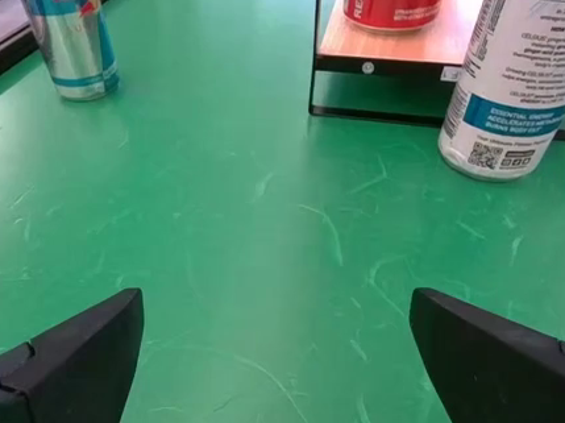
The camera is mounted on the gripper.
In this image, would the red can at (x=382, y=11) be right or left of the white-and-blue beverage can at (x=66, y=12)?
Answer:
right
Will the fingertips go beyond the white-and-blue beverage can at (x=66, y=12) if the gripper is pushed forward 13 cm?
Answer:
nope
